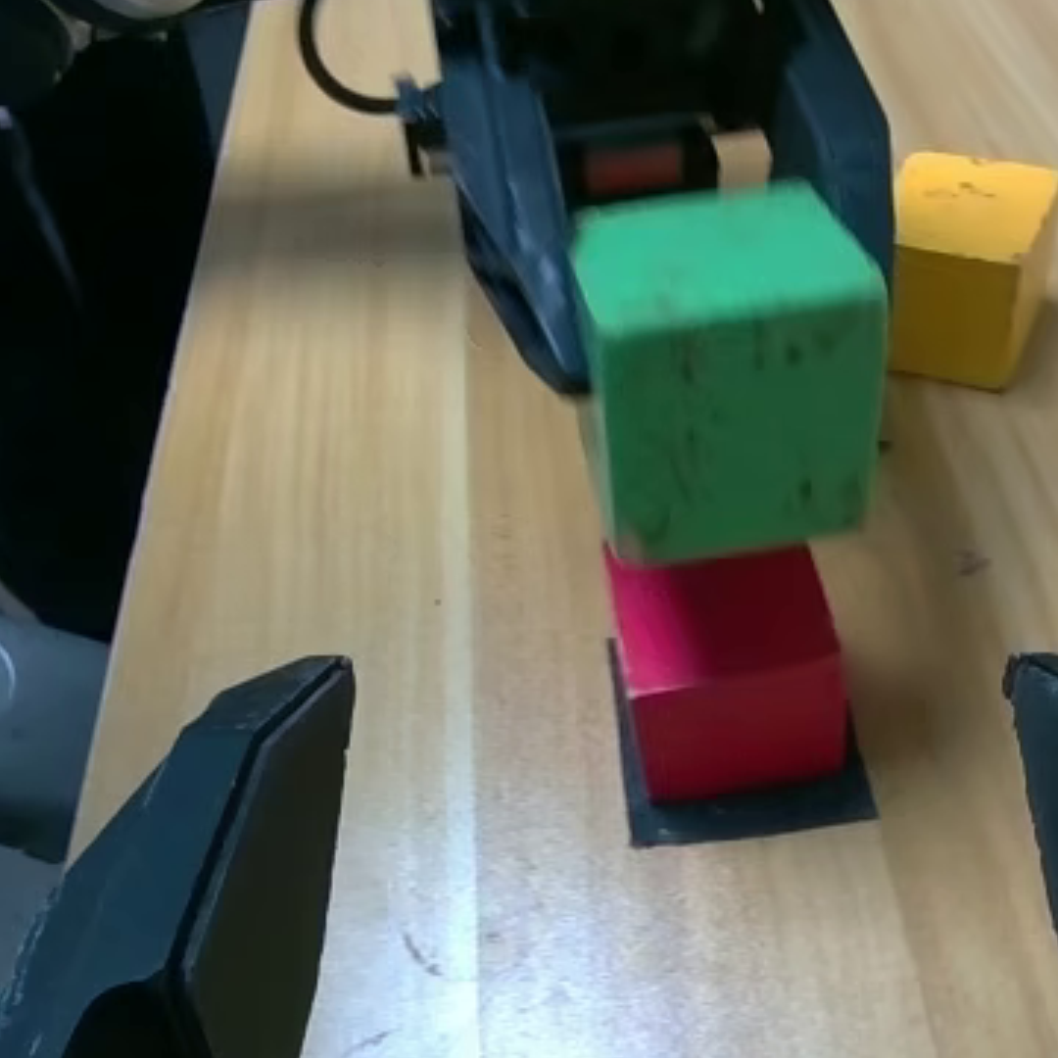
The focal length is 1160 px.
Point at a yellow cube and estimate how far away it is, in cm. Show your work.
Location: (977, 224)
Endpoints: (950, 383), (983, 159)
Size in pixels = sqrt((983 - 950)^2 + (383 - 159)^2) = 226 px
True size ≈ 5.4 cm
Depth = focal length * true size / size in pixels = 1160 * 5.4 / 226 = 27.7 cm
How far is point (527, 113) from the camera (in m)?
0.188
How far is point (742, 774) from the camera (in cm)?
22.8
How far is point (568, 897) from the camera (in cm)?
22.5
